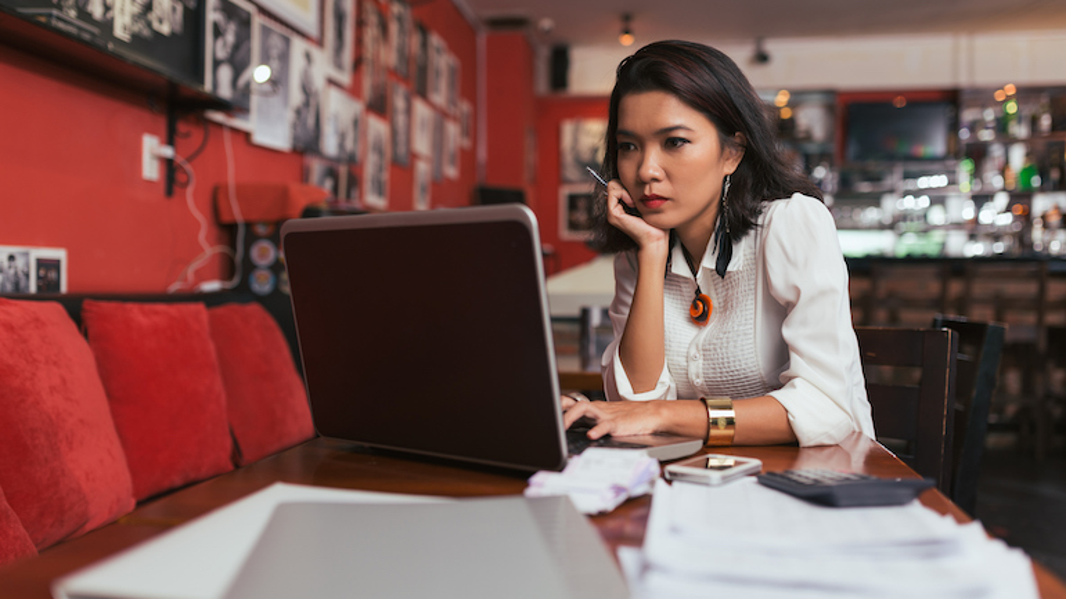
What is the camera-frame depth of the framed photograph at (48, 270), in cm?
186.9
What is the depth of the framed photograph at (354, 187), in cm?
368.6
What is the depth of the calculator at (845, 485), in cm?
54.7
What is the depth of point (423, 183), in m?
4.918
